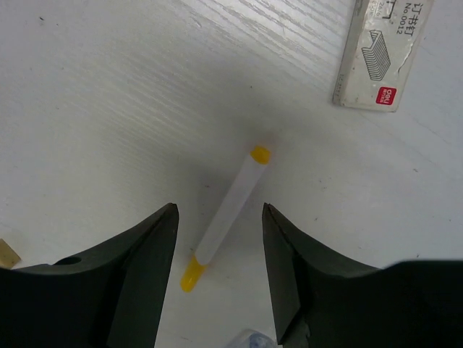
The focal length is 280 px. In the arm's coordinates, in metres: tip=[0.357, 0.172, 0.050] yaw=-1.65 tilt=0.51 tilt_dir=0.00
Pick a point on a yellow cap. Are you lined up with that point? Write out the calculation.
Yellow cap: pixel (193, 272)
Where the gripper would land: (224, 182)
Error right in the picture ≈ -0.024 m
Error up in the picture ≈ -0.075 m
Picture right, in the arm's axes = (cos(yaw), sin(yaw)) = (cos(-1.65), sin(-1.65)) = (-0.079, -0.997)
Picture up, in the arm's axes = (-sin(yaw), cos(yaw)) = (0.997, -0.079)
Move = error right × picture right + error up × picture up = -0.024 × (-0.079, -0.997) + (-0.075) × (0.997, -0.079) = (-0.073, 0.030) m
Target = tip + move = (0.357, 0.172) + (-0.073, 0.030) = (0.284, 0.202) m
Length of the move = √((-0.073)² + 0.030²) = 0.079 m
Lined up (within 0.02 m)? 0.079 ≥ 0.02, so no
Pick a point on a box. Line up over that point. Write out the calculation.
Box: pixel (386, 27)
Where the gripper would land: (224, 182)
Error right in the picture ≈ 0.077 m
Error up in the picture ≈ 0.088 m
Picture right, in the arm's axes = (cos(yaw), sin(yaw)) = (cos(-1.65), sin(-1.65)) = (-0.079, -0.997)
Picture up, in the arm's axes = (-sin(yaw), cos(yaw)) = (0.997, -0.079)
Move = error right × picture right + error up × picture up = 0.077 × (-0.079, -0.997) + 0.088 × (0.997, -0.079) = (0.082, -0.084) m
Target = tip + move = (0.357, 0.172) + (0.082, -0.084) = (0.439, 0.088) m
Length of the move = √(0.082² + (-0.084)²) = 0.117 m
Lined up already (within 0.02 m)? 0.117 ≥ 0.02, so no
